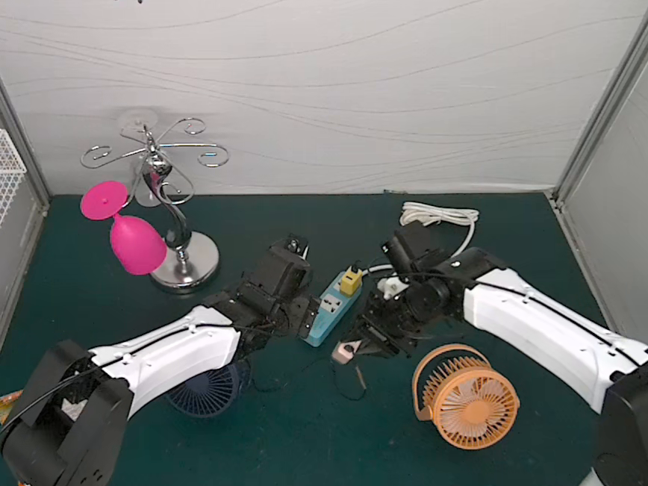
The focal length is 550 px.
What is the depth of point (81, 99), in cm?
107.1
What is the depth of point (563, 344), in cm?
52.0
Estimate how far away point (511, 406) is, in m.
0.83
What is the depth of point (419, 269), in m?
0.69
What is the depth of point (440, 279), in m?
0.63
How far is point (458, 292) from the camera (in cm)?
60.9
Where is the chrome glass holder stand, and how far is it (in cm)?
(191, 259), 111.9 cm
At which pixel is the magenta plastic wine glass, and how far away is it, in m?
(137, 246), 0.927 m
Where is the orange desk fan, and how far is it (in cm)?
(471, 403), 82.3 cm
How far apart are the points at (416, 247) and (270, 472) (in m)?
0.43
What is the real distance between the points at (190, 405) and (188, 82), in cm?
60.7
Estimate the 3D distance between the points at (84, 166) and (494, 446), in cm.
78.4
